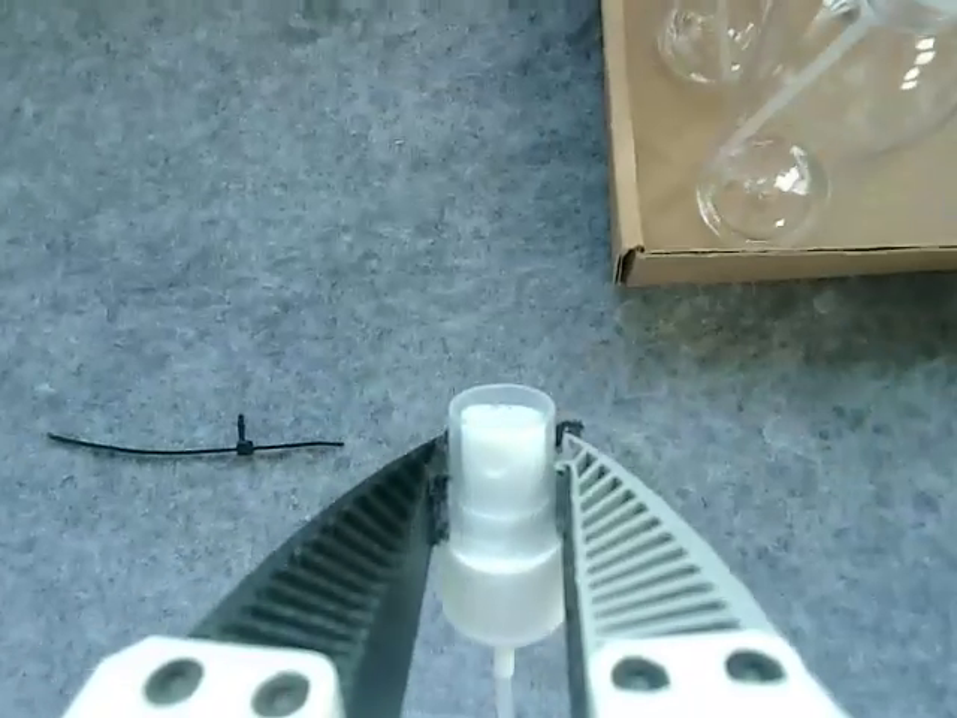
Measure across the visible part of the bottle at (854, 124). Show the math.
True size ≈ 6.1 cm
Edges: (733, 124), (941, 124)
Size in pixels = 941 - 733 = 208 px
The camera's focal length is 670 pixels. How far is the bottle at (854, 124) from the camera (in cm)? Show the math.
Distance from the camera = focal length · true size / size in pixels = 670 · 6.1 / 208 = 19.6 cm
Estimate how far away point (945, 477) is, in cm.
19.5
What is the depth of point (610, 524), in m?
0.107
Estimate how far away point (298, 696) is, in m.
0.075
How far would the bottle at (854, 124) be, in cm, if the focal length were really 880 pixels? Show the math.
Distance from the camera = focal length · true size / size in pixels = 880 · 6.1 / 208 = 25.8 cm
